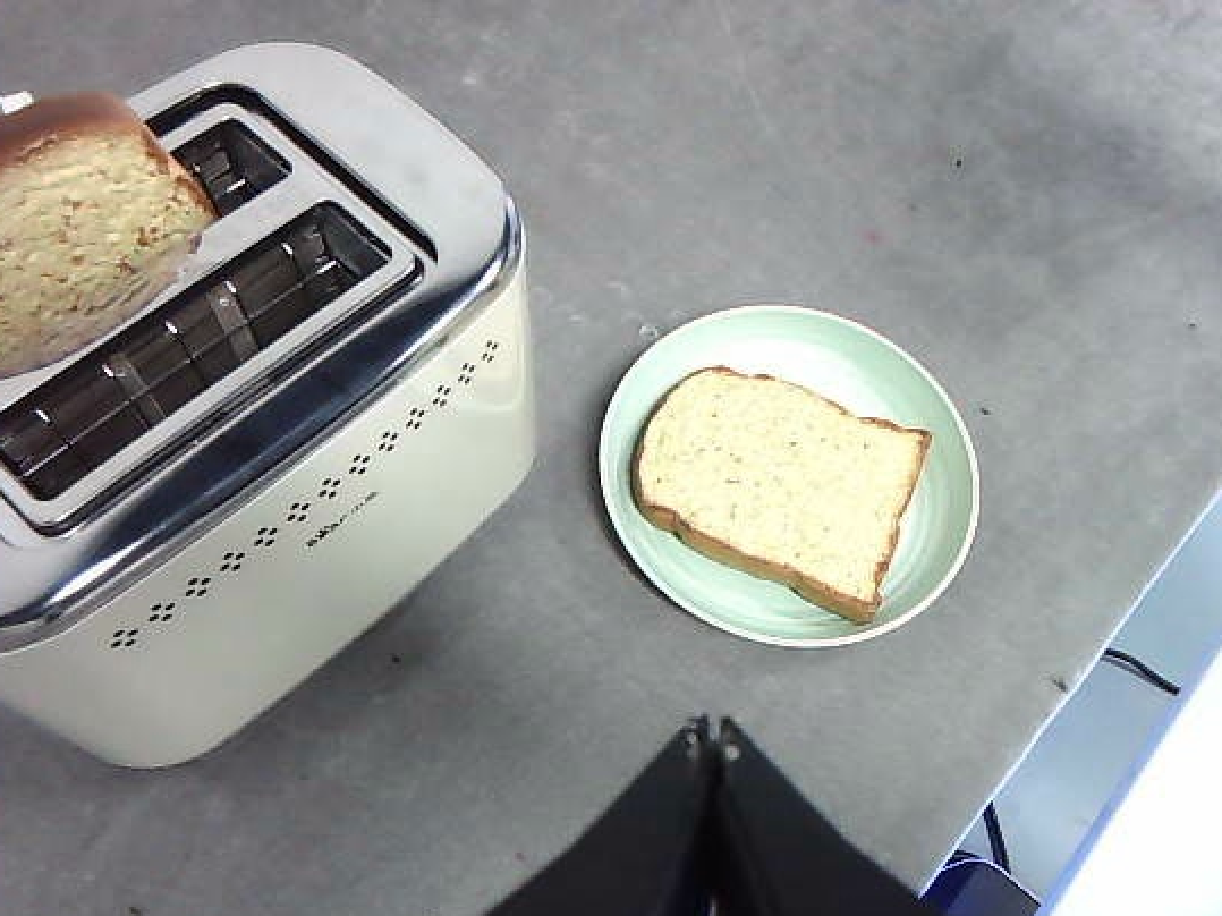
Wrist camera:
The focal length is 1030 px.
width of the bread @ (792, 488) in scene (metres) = 0.14
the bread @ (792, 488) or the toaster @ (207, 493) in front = toaster
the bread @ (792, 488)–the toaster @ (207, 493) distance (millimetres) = 281
